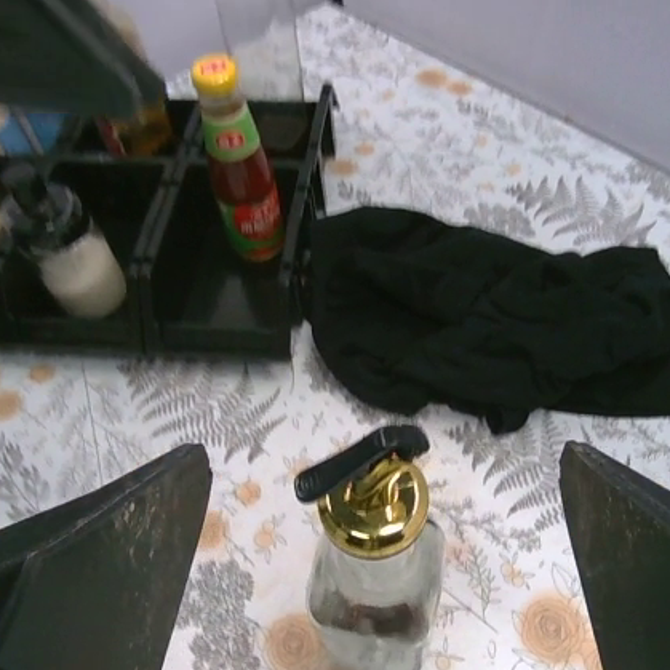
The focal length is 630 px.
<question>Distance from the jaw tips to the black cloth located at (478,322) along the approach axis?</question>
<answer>25.5 cm</answer>
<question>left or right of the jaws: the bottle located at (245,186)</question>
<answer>left</answer>
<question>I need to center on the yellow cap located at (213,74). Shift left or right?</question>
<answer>left</answer>
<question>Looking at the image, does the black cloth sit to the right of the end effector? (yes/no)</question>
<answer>yes</answer>
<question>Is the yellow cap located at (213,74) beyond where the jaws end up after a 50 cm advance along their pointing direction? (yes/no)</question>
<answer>no</answer>
